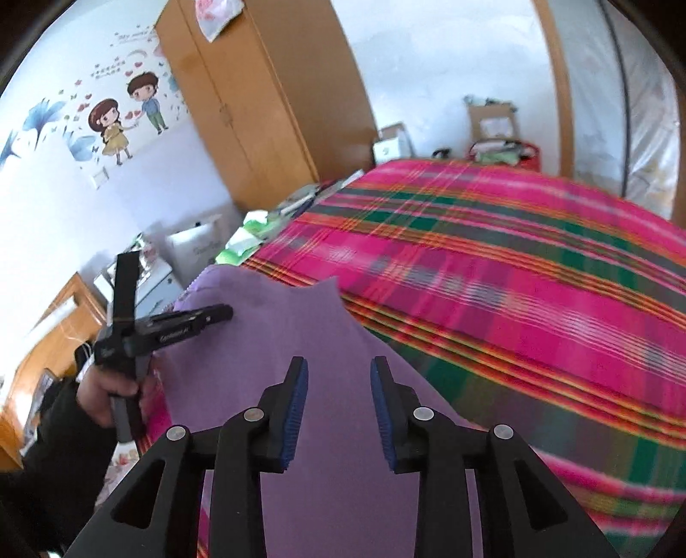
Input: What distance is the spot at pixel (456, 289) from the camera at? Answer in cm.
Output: 24.5 cm
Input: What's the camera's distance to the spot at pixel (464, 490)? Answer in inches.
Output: 1.8 in
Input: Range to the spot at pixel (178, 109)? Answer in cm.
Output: 106.1 cm
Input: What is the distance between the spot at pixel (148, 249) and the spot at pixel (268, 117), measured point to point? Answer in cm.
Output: 86.0 cm
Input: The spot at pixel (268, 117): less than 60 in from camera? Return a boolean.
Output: true
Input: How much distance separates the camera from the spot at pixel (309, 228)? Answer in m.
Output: 0.437 m
